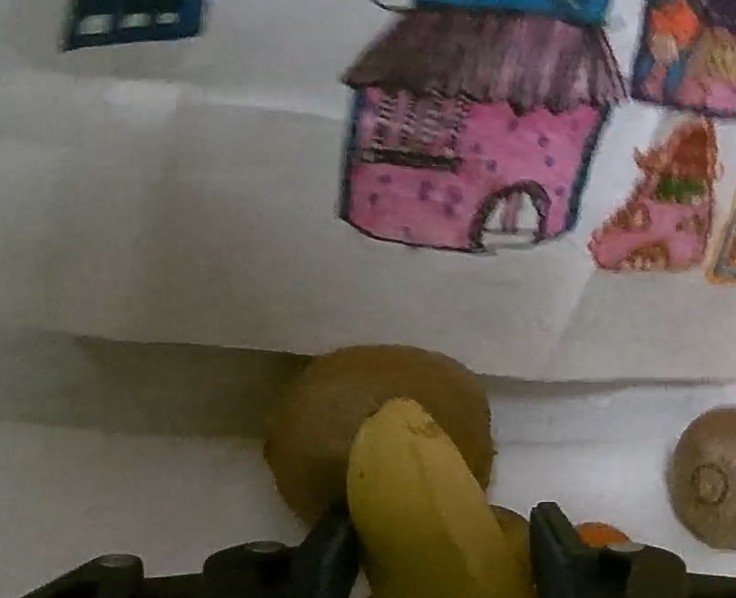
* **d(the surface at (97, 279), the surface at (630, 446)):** 21 centimeters
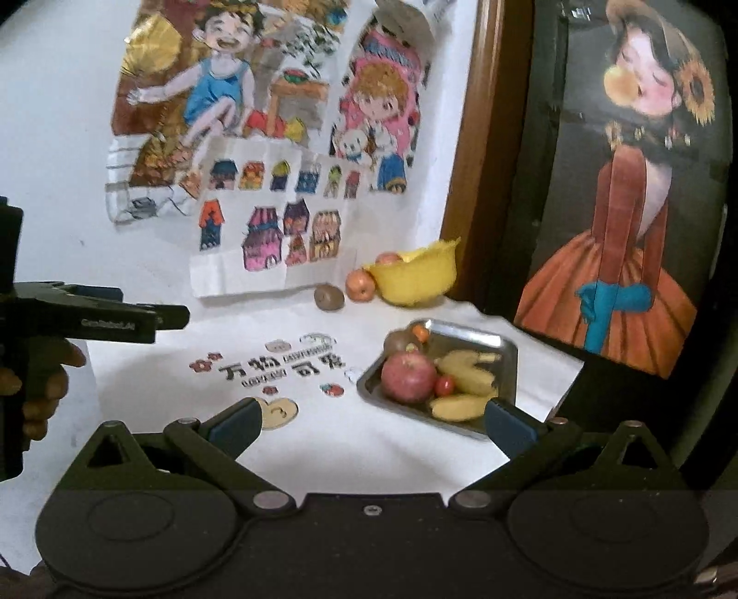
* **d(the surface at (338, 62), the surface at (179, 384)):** 60 centimeters
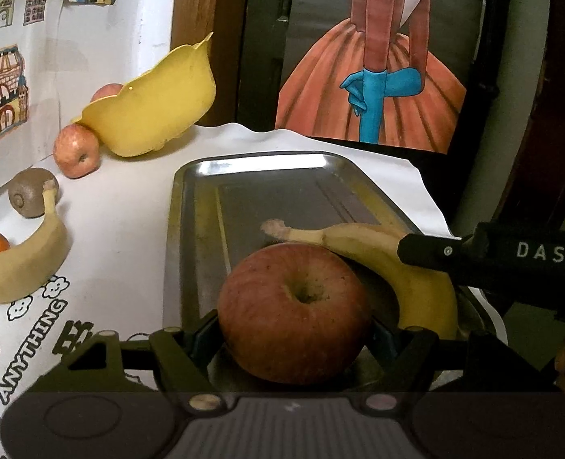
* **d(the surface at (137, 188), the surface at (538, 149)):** 98 centimeters
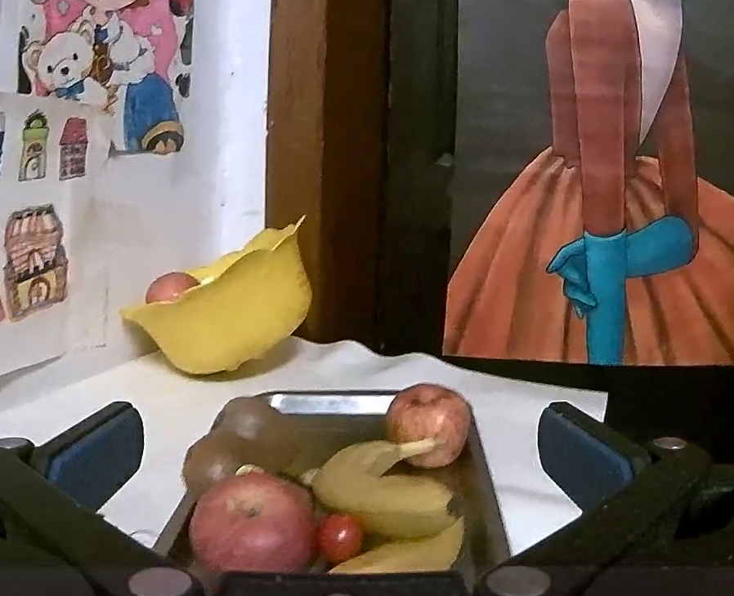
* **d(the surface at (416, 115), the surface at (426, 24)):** 15 centimeters
